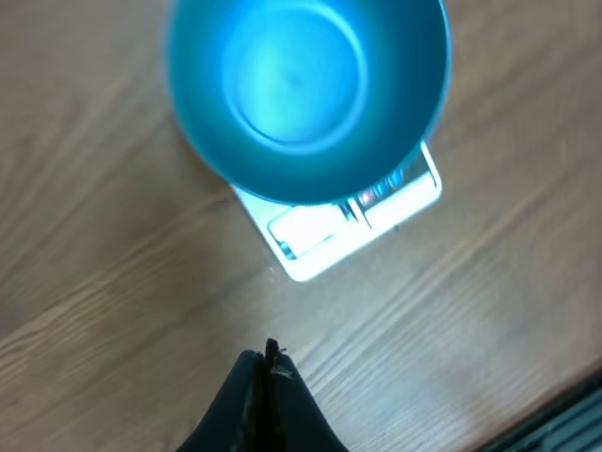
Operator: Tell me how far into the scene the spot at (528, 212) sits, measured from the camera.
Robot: Approx. 40.1 cm.
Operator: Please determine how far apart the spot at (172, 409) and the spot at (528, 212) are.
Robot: Approx. 38.3 cm.
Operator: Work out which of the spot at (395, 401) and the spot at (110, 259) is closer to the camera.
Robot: The spot at (110, 259).
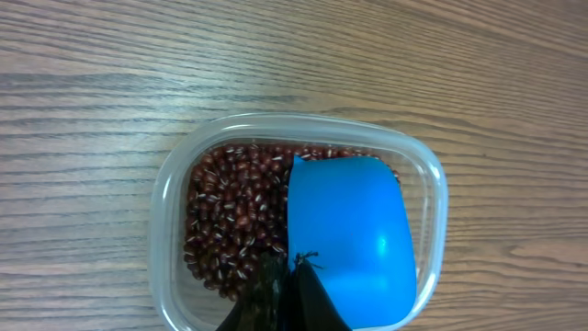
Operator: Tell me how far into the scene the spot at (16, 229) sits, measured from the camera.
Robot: Approx. 17.2 cm.
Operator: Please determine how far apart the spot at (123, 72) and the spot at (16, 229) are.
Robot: Approx. 11.1 cm.
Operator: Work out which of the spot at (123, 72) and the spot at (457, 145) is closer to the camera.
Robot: The spot at (123, 72).
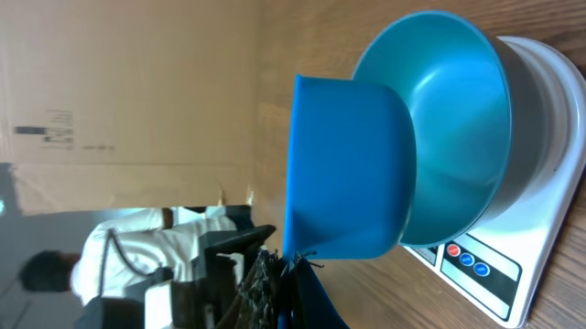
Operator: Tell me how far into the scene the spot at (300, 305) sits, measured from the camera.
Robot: Approx. 6.3 cm.
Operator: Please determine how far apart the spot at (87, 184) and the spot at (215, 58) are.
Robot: Approx. 57.1 cm.
